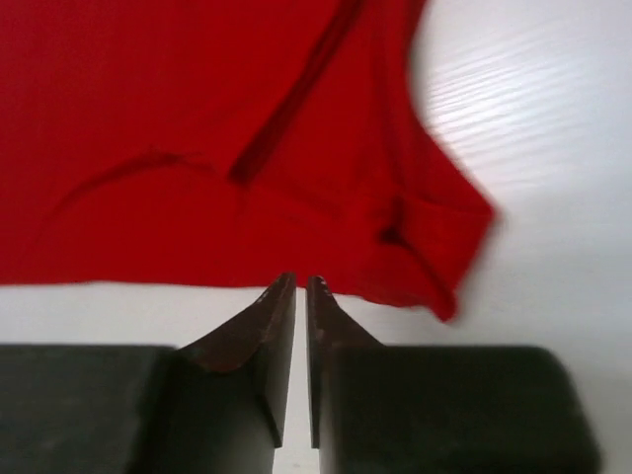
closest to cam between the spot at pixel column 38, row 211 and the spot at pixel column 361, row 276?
Between the spot at pixel column 38, row 211 and the spot at pixel column 361, row 276, the lens is nearest to the spot at pixel column 361, row 276.
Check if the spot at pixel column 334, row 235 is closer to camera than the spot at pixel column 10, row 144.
yes
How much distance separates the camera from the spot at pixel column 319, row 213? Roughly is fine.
Looking through the camera, the spot at pixel column 319, row 213 is about 23cm away.
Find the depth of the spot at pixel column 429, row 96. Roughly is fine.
Looking through the camera, the spot at pixel column 429, row 96 is about 19cm away.
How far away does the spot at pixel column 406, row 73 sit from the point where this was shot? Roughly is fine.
From where the picture was taken, the spot at pixel column 406, row 73 is about 20cm away.
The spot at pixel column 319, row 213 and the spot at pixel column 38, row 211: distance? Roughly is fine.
The straight-line distance between the spot at pixel column 319, row 213 and the spot at pixel column 38, row 211 is 30cm.
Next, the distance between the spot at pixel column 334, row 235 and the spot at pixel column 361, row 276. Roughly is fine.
In the real scene, the spot at pixel column 334, row 235 and the spot at pixel column 361, row 276 are separated by 3cm, point to point.
